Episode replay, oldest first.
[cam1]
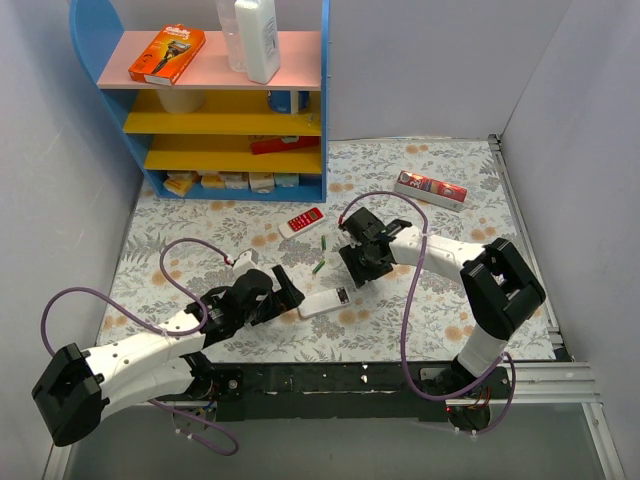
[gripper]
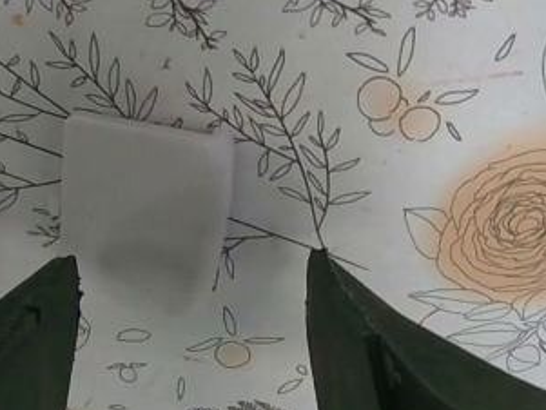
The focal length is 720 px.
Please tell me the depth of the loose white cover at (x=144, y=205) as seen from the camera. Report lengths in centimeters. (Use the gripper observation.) 15.5 centimeters
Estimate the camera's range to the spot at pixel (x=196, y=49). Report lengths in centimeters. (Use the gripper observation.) 13.7 centimeters
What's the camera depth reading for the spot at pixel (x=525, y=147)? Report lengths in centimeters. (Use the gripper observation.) 15.4 centimeters
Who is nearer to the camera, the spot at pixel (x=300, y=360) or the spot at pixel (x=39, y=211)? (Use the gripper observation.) the spot at pixel (x=39, y=211)
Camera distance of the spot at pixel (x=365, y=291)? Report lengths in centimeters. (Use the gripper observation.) 12.5 centimeters
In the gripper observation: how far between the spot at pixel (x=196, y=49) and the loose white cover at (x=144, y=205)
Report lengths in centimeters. 3.8 centimeters
